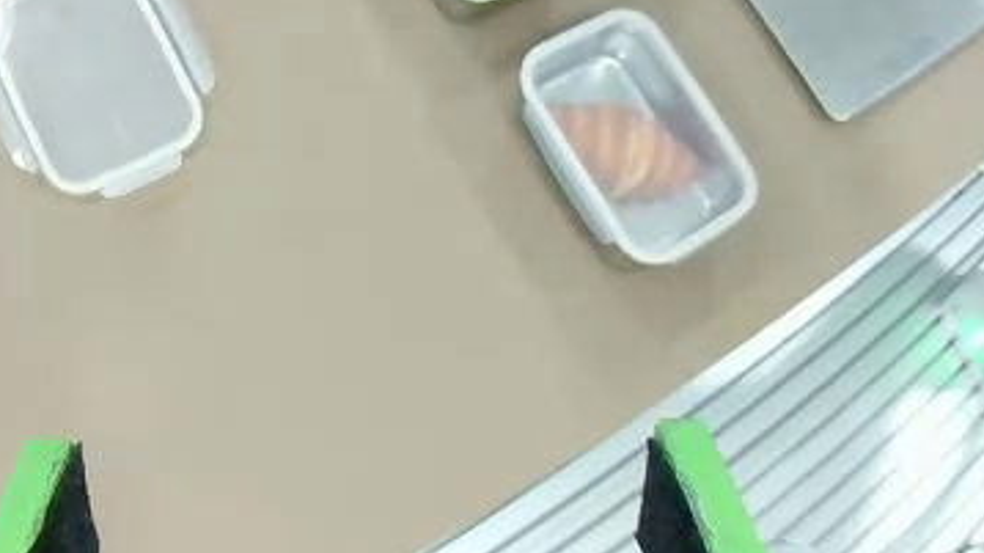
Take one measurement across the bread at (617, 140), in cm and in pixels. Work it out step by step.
True size ≈ 10.0 cm
Endpoints: (583, 106), (670, 194)
Size in the image = sqrt((670 - 583)^2 + (194 - 106)^2) = 124 px
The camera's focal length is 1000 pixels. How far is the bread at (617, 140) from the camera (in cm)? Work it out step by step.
Depth = focal length * true size / size in the image = 1000 * 10.0 / 124 = 80.6 cm
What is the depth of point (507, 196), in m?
0.769
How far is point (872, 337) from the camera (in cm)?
91.6
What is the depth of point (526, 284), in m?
0.746
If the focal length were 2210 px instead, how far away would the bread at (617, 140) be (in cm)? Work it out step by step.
Depth = focal length * true size / size in the image = 2210 * 10.0 / 124 = 178.2 cm
